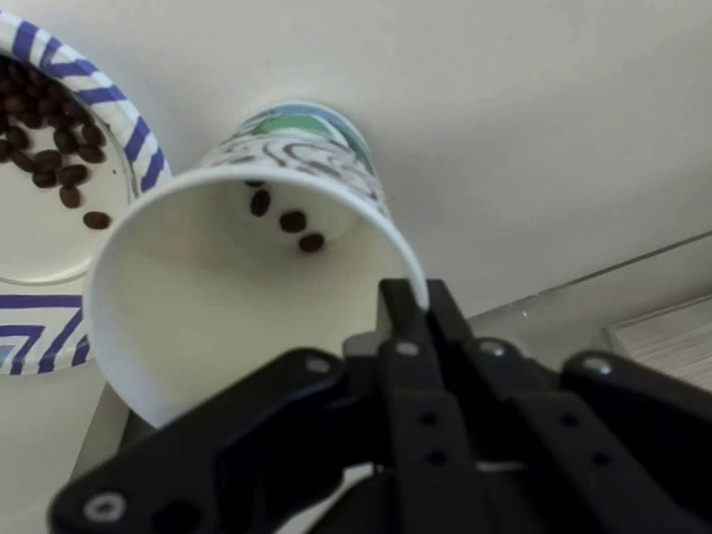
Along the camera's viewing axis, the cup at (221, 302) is 21.3 cm out.
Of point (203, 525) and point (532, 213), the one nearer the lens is point (203, 525).
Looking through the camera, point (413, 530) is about 7.4 cm away.
